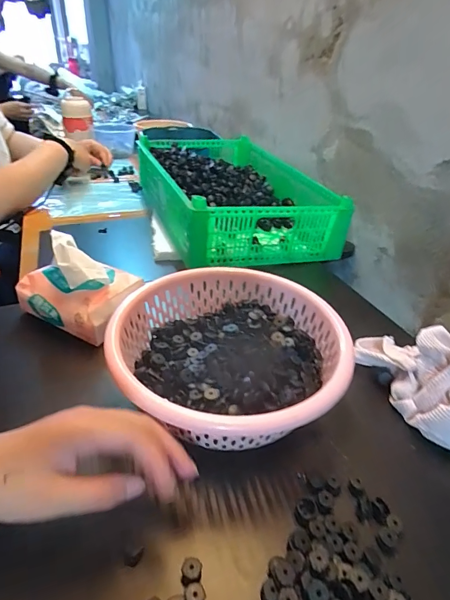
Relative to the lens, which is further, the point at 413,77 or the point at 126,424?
the point at 413,77

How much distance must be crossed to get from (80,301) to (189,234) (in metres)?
0.20

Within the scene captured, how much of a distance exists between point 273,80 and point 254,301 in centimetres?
65.0

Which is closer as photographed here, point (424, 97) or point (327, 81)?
point (424, 97)

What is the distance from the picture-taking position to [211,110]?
1.29 meters

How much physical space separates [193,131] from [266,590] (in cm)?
104.0

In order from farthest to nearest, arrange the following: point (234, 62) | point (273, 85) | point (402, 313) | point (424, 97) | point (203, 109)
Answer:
point (203, 109) > point (234, 62) > point (273, 85) > point (402, 313) > point (424, 97)

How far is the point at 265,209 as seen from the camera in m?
0.58

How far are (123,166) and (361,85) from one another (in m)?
0.69

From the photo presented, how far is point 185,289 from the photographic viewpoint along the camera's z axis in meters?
0.45

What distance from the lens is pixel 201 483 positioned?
35.9cm

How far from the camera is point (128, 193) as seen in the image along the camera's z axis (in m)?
0.93

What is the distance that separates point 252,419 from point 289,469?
0.11 meters

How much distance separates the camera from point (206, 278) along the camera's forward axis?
1.506 ft

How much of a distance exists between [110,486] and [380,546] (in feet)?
0.69

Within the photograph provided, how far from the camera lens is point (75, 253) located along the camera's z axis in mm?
453

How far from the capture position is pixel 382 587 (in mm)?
260

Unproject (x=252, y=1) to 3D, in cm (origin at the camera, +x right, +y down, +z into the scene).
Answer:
(6.9, -75.8, 95.6)

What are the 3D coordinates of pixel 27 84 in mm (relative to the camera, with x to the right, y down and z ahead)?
(-938, -1025, 1789)

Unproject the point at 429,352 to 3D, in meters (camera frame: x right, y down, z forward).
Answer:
(0.201, 0.051, 0.370)

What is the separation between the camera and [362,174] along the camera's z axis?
2.333 ft

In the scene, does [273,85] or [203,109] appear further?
[203,109]

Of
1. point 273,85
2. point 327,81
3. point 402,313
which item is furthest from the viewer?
point 273,85
